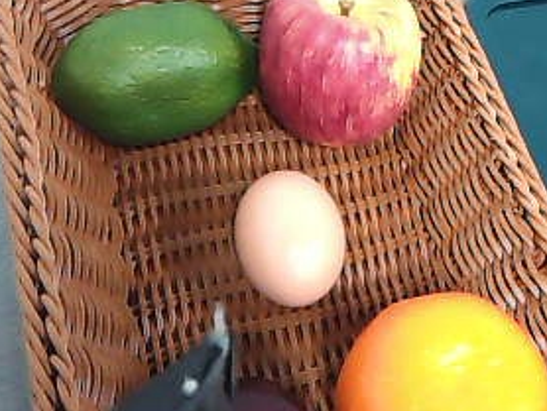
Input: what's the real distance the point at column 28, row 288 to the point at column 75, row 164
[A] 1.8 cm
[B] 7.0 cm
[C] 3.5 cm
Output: [B]
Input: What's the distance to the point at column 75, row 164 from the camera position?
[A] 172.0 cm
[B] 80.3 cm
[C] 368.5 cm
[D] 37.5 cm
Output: [D]
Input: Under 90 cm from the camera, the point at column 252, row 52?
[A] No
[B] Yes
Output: [B]
